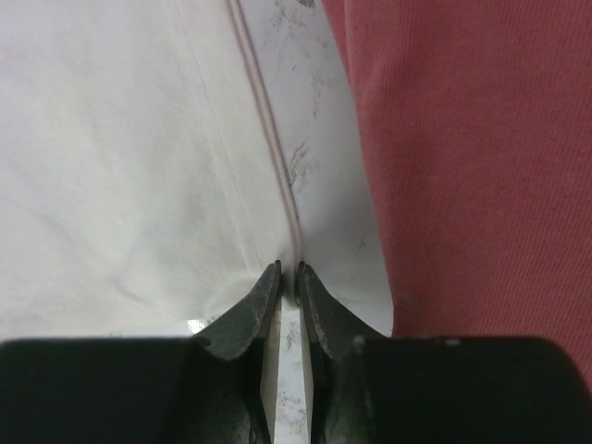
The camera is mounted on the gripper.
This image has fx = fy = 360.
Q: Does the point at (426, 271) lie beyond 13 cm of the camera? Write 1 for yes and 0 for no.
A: 0
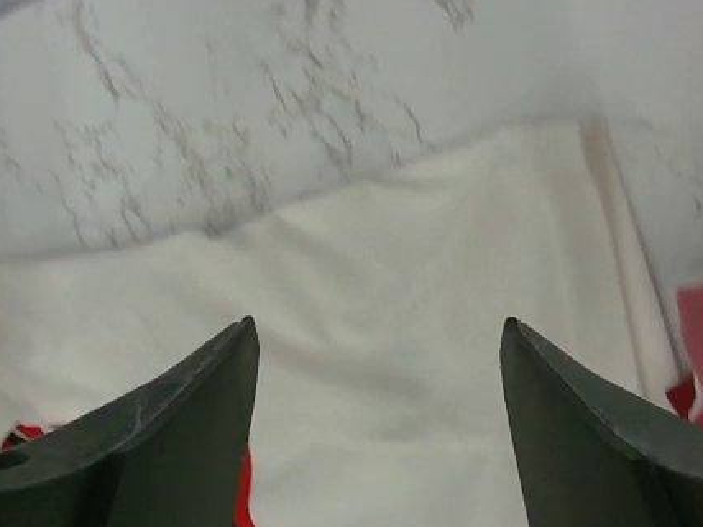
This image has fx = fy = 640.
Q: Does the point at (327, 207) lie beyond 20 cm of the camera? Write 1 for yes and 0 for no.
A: 1
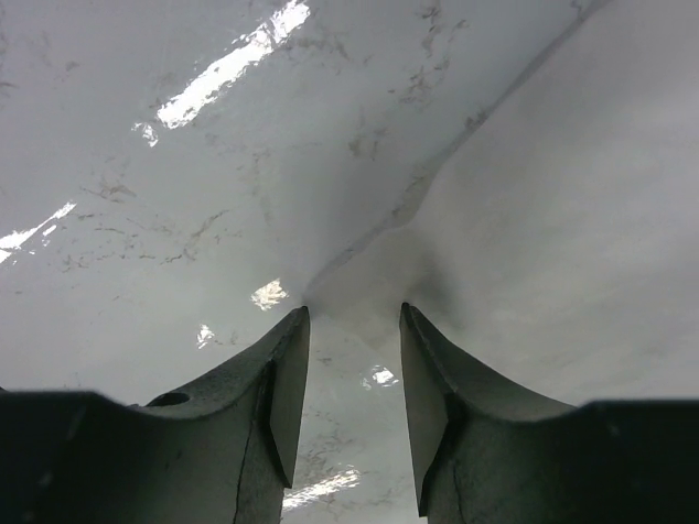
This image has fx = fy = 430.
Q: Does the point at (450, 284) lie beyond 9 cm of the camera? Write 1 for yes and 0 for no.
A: 1
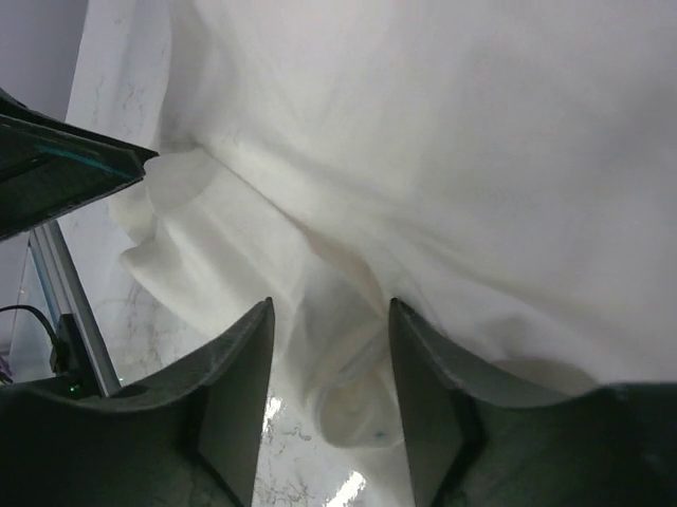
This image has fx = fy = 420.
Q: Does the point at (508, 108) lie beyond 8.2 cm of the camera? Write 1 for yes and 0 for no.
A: 1
